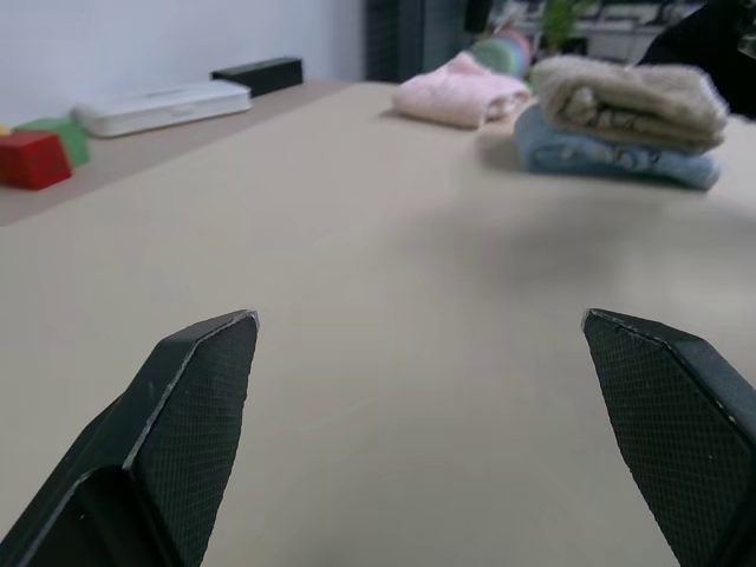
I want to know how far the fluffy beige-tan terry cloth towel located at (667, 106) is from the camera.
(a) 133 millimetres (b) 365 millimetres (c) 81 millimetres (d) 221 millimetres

(b) 365 millimetres

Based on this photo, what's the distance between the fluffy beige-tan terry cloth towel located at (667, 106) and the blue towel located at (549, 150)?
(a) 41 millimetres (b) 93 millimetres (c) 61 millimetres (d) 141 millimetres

(b) 93 millimetres

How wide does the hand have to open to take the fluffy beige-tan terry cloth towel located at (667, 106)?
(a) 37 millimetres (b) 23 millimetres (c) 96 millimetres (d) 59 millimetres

(d) 59 millimetres

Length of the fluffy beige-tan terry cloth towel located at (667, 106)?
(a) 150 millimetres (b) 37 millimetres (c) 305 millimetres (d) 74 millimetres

(a) 150 millimetres

